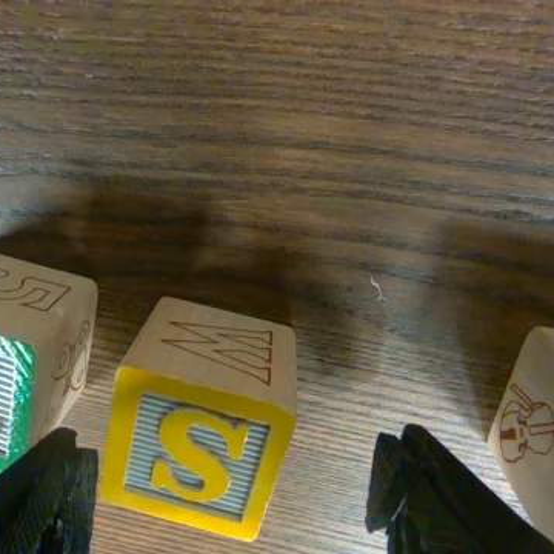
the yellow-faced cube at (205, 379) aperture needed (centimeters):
3.0
